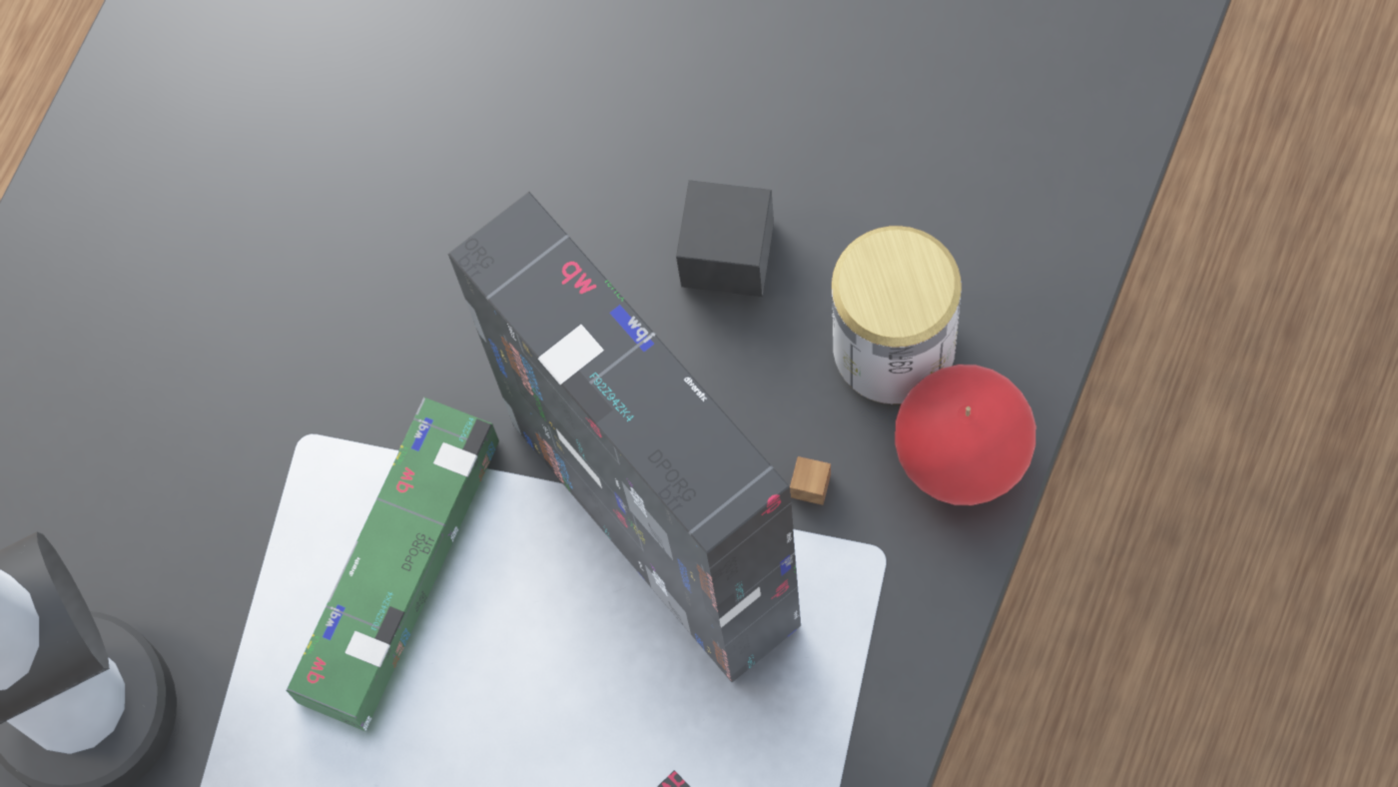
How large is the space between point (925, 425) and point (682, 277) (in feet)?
0.628

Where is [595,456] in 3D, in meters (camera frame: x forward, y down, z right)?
(1.435, 0.033, -0.055)

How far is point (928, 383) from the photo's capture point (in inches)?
62.36

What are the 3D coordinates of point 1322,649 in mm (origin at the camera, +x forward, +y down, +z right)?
(2363, 222, 542)

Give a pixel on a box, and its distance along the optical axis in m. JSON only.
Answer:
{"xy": [633, 436], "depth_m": 1.352}

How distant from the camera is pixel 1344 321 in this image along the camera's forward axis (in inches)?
96.84

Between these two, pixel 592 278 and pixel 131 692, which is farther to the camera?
pixel 131 692

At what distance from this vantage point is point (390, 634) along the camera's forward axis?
1.581m

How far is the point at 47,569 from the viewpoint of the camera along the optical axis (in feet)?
4.630

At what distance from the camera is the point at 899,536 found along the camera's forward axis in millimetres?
1620

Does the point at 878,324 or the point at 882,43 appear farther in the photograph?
the point at 882,43

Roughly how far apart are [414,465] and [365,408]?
0.233 feet

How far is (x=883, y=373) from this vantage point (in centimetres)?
159.2

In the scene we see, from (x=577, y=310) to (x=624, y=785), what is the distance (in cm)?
33.9

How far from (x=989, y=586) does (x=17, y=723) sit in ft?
1.842

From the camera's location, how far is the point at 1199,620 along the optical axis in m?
2.377

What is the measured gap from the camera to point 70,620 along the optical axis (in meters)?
1.407

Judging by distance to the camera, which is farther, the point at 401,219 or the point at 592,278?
the point at 401,219
